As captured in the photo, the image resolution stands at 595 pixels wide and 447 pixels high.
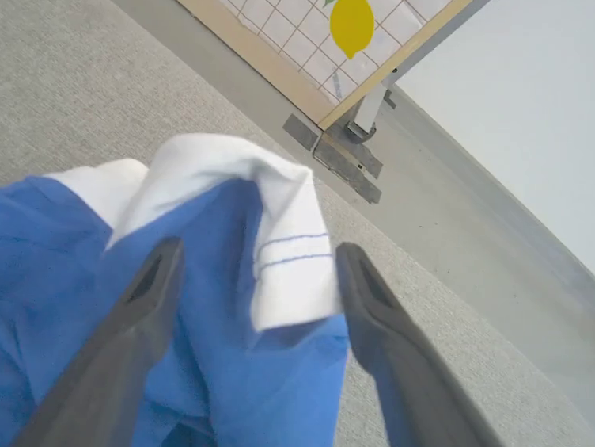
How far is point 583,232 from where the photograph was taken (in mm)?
995

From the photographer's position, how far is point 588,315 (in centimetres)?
111.7

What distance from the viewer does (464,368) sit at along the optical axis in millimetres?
271

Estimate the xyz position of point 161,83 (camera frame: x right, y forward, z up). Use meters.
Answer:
(-0.076, 0.209, 0.078)

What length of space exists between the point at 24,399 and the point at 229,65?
2.398 feet

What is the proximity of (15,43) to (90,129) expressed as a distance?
54 millimetres

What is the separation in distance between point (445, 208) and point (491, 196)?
15.4 cm

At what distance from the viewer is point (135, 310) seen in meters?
0.08

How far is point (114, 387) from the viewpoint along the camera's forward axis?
67 millimetres

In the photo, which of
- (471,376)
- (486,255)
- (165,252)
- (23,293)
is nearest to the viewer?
(165,252)

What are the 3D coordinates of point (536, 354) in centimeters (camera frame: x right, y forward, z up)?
(53.3, 94.8, -29.4)

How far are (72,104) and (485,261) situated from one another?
0.95 meters

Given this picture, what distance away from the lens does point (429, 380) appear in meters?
0.07

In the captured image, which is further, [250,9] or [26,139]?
[250,9]

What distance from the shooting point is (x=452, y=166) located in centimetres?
99.5

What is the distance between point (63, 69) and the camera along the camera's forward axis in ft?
0.57

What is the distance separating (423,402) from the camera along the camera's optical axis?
6.9 cm

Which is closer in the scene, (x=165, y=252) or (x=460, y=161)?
(x=165, y=252)

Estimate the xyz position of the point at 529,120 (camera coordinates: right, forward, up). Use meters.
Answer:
(0.465, 0.839, 0.208)

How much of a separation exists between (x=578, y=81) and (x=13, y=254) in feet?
2.99

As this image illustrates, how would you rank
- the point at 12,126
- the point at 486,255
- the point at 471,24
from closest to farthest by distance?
the point at 12,126 < the point at 471,24 < the point at 486,255

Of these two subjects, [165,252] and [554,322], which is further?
[554,322]

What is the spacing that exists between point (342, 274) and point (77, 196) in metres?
0.09
